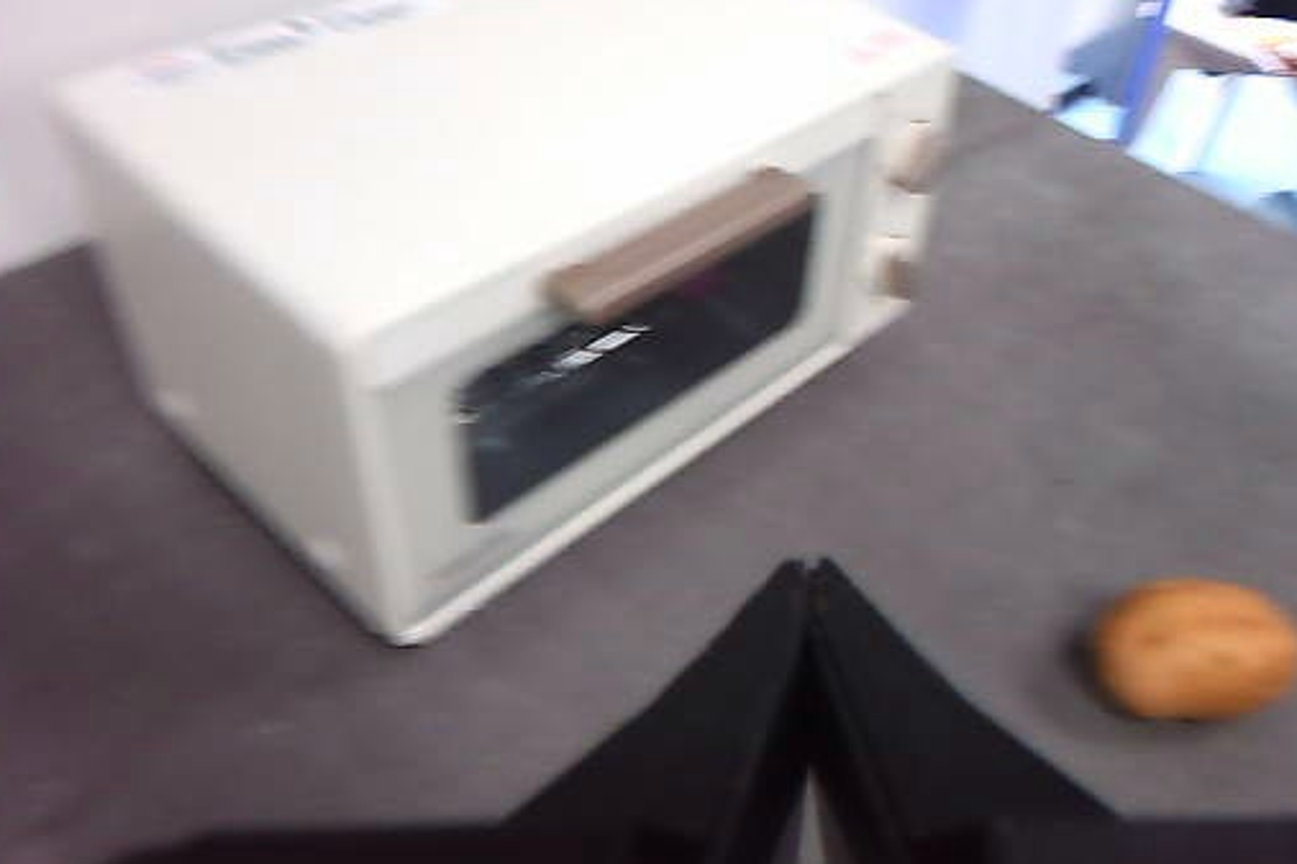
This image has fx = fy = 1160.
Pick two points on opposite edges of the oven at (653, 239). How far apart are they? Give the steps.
Actual span ≈ 41.0 cm
Opposite edges: (144, 390), (933, 157)
Span in pixels = √((933 − 144)² + (390 − 157)²) = 823 px
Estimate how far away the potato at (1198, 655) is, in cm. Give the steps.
Actual span ≈ 6.3 cm
Opposite edges: (1198, 580), (1198, 721)
Span in pixels = 721 − 580 = 141 px
Depth = focal length × actual span / span in pixels = 1160 × 6.3 / 141 = 51.8 cm
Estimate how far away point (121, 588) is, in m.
0.54
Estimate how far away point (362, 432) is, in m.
0.42
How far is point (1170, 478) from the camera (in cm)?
67.5
